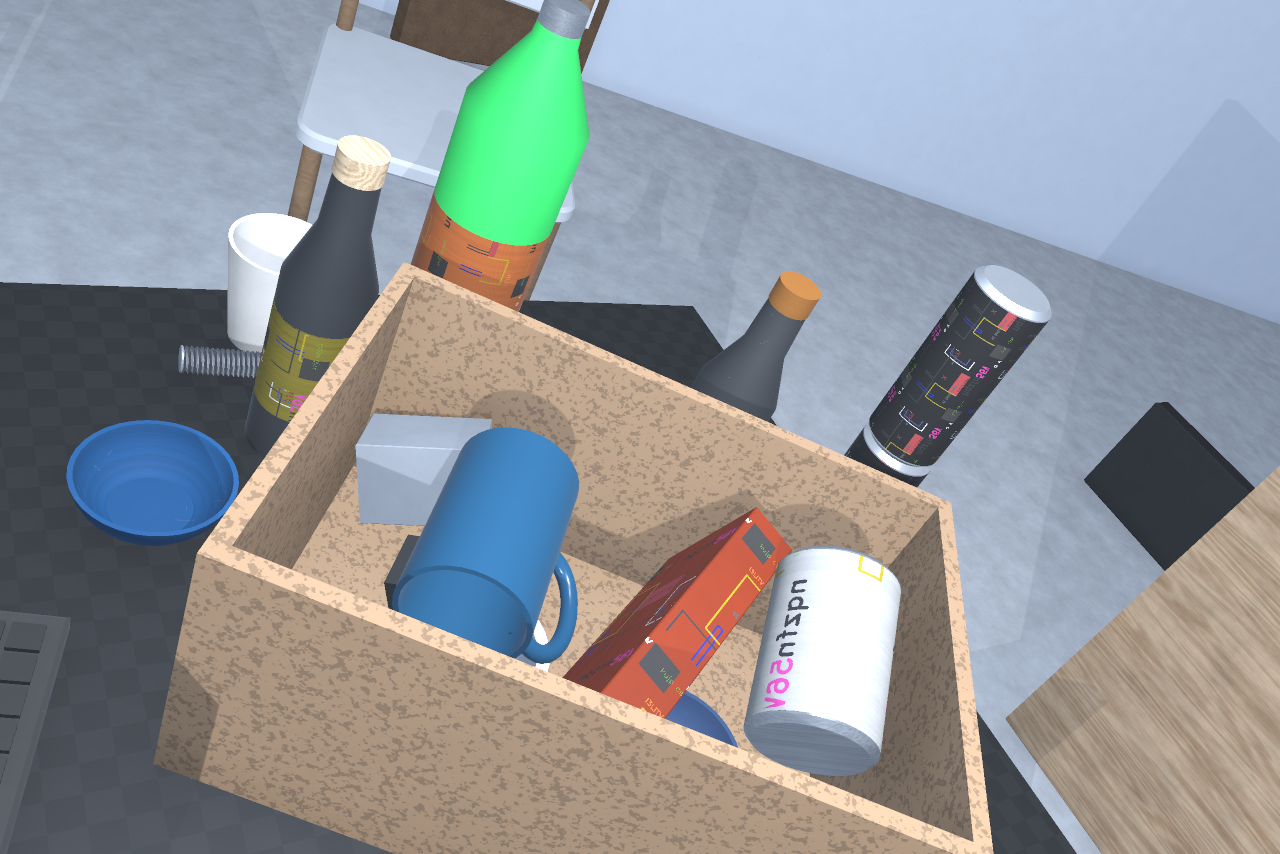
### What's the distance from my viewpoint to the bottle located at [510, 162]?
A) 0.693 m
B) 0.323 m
A

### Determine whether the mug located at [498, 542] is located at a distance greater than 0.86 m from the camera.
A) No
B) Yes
A

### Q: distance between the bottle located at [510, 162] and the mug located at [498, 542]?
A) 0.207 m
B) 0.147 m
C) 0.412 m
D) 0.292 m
D

